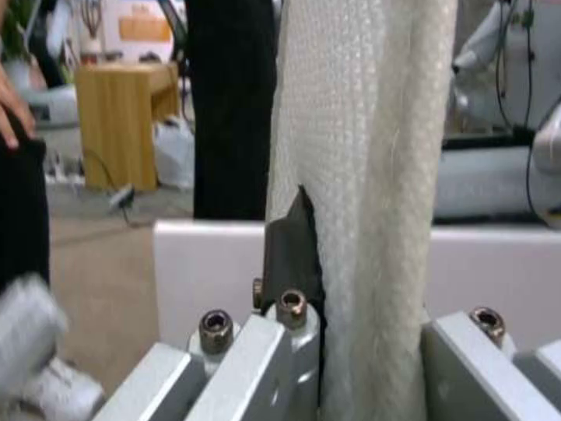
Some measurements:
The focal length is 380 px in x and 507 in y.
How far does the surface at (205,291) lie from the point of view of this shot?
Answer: 56.9 centimeters
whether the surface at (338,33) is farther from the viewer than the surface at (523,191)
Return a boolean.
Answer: false
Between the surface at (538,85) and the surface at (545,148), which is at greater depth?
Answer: the surface at (538,85)
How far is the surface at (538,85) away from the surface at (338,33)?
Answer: 118.5 centimeters
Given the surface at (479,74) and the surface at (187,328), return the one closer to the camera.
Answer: the surface at (187,328)
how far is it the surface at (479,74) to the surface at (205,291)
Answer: 114.9 centimeters
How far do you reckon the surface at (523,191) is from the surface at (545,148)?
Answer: 16.9 centimeters
